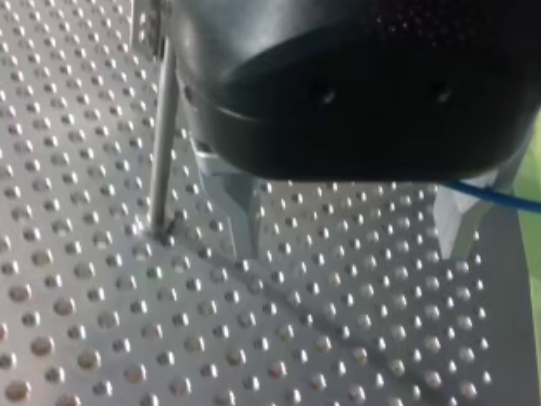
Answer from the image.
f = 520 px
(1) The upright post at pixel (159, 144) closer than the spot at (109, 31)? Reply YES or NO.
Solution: YES
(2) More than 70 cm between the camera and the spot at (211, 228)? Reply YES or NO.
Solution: NO
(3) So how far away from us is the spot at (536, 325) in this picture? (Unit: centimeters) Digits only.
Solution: 30.1
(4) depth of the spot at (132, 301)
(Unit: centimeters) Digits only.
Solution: 25.3
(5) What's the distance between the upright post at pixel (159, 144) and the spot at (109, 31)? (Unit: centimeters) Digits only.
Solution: 17.7
